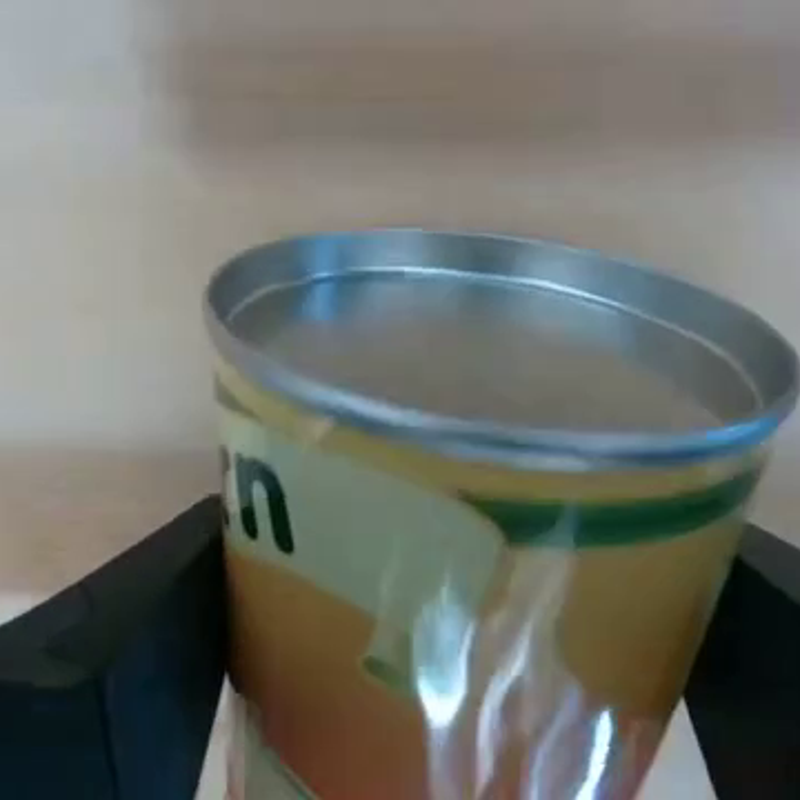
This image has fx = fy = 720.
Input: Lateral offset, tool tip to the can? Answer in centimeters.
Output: 0.3 cm to the right
